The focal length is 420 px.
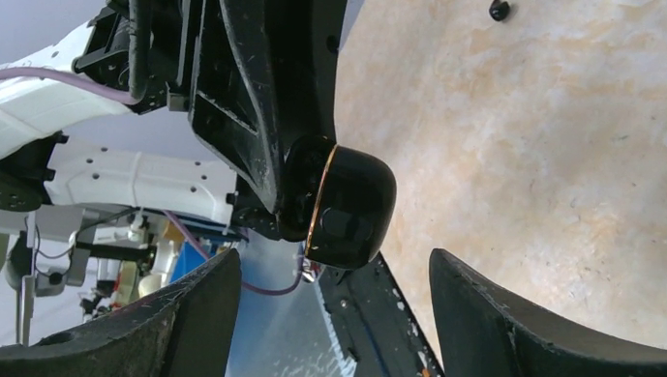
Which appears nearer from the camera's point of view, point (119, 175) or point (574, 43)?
point (574, 43)

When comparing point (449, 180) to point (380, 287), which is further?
point (380, 287)

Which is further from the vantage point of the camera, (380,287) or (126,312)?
(380,287)

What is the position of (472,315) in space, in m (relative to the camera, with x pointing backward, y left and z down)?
(-0.098, -0.033, 0.031)

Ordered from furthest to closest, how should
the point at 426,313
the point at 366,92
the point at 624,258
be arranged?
the point at 366,92 > the point at 426,313 > the point at 624,258

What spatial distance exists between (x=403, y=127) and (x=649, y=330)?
0.328 m

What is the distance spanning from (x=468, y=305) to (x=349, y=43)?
64.9cm

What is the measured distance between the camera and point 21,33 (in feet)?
2.100

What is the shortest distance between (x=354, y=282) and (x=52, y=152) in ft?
1.189

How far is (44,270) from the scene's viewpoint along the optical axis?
840 millimetres

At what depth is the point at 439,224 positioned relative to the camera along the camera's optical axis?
1.328 ft

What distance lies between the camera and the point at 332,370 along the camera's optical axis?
49.6 cm

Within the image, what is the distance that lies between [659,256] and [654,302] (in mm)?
26

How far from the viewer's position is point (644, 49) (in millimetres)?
271

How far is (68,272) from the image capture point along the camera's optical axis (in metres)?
0.860

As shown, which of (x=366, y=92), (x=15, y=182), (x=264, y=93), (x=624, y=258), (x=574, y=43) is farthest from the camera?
(x=366, y=92)

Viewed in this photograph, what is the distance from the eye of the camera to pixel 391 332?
0.424m

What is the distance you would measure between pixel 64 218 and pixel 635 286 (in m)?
0.883

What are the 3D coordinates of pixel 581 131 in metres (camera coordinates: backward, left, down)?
(-0.297, -0.179, -0.041)

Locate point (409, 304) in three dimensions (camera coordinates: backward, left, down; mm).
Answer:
(-414, -77, 117)

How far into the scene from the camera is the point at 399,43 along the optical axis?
1.826 ft

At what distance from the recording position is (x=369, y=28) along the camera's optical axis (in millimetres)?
645

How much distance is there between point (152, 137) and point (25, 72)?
1.472ft
